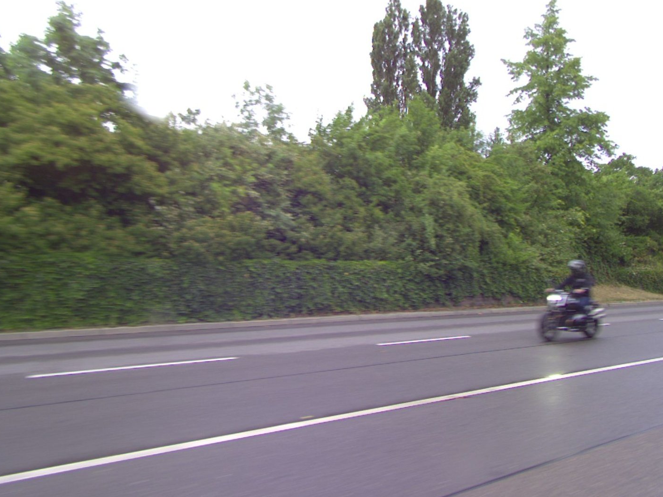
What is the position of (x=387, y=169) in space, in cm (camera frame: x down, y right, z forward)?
(-280, 205, 1753)

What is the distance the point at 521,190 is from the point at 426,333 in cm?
1130

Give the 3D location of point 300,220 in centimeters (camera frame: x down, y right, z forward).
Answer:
(-80, -93, 1384)

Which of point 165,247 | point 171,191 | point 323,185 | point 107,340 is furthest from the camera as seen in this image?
point 323,185

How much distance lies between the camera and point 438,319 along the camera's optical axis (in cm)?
1275

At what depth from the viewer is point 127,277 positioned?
10.1 metres

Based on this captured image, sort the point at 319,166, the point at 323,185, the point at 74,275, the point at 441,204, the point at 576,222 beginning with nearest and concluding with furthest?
the point at 74,275 < the point at 323,185 < the point at 441,204 < the point at 319,166 < the point at 576,222

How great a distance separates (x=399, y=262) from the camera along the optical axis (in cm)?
1504

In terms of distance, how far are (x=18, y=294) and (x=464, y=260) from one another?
1306cm

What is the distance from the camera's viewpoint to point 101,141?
33.9 ft

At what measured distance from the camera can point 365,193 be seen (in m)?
16.2

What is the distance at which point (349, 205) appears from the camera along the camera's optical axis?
15.6m

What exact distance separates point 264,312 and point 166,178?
4.26 m

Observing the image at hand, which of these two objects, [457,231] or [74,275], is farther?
[457,231]

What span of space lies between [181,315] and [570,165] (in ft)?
71.9

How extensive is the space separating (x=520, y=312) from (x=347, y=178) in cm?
692

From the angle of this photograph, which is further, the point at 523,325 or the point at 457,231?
the point at 457,231

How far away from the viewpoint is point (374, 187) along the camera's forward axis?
16186mm

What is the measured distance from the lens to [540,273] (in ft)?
62.9

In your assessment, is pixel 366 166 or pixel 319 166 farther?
pixel 319 166

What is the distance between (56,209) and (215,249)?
3.79 metres

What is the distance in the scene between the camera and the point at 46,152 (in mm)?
9457

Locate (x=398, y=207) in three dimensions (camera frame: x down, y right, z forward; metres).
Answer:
(-1.39, 2.36, 16.82)
